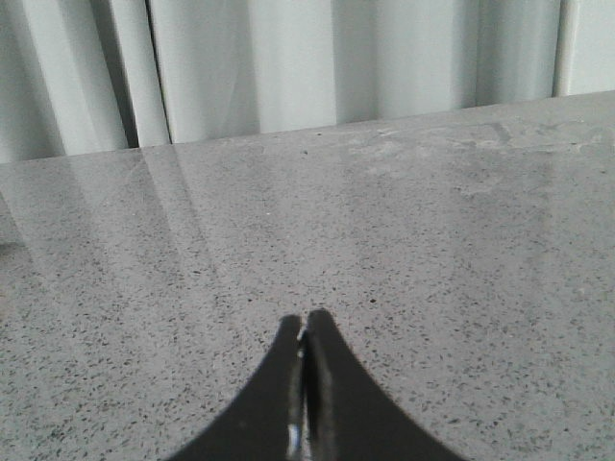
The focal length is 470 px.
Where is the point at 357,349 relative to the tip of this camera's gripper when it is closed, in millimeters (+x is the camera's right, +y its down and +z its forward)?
(24, 34, 123)

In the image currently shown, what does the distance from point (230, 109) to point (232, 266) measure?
378mm

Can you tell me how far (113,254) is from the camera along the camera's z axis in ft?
1.202

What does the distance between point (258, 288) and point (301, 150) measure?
0.296 metres

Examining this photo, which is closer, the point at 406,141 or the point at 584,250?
the point at 584,250

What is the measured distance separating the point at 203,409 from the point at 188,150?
17.71 inches

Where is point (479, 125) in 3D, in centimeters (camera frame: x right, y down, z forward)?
(21.1, -11.4, 57.4)

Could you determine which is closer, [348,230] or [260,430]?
[260,430]

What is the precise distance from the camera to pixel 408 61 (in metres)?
0.636

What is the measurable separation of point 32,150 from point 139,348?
543 millimetres

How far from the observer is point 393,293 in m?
0.279

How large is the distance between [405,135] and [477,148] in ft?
0.314

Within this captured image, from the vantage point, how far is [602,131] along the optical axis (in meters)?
0.501

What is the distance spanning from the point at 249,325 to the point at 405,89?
0.483 meters

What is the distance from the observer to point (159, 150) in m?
0.631

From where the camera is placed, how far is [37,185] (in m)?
0.549

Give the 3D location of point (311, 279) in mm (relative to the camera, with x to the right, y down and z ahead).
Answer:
(5, 39, 302)

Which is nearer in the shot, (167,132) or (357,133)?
(357,133)

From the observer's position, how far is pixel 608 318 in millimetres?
240

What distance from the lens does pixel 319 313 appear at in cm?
11.0

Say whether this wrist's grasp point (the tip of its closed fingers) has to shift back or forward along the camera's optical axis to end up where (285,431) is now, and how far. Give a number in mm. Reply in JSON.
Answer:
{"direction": "back", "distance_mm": 50}

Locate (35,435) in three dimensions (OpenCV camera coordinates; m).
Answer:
(-0.120, 0.096, 0.212)

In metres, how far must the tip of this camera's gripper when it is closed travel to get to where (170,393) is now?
0.138

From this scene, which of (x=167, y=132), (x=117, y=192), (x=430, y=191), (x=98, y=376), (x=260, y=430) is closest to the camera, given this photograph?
(x=260, y=430)

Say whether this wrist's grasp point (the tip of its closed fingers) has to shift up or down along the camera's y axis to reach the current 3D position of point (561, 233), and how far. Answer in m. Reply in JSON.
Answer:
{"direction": "up", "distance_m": 0.022}

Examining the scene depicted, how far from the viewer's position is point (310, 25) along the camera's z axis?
1.981ft

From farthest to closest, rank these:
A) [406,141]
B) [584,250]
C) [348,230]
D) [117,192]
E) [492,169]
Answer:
1. [406,141]
2. [117,192]
3. [492,169]
4. [348,230]
5. [584,250]
